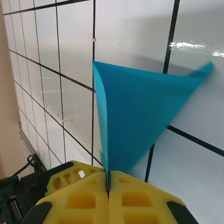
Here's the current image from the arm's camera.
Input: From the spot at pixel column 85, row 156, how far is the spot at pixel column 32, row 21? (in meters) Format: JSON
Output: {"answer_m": 0.276}
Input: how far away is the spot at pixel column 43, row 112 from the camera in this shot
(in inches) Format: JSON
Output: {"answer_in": 16.5}
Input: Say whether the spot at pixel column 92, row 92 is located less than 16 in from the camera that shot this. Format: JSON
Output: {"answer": true}
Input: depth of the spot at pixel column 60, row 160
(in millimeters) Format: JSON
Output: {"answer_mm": 395}
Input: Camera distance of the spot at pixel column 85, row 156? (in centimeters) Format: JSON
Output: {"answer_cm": 28.7}
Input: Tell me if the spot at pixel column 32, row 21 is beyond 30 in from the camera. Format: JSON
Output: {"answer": false}
